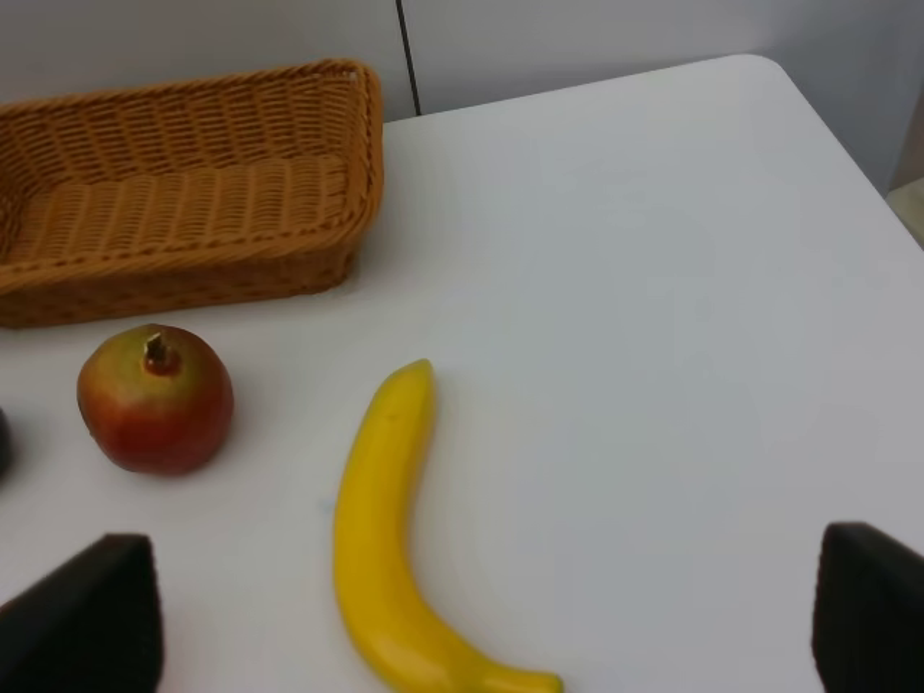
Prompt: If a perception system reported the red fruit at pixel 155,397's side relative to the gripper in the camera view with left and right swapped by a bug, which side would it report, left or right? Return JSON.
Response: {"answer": "right"}

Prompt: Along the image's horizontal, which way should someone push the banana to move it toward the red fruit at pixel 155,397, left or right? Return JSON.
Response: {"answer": "left"}

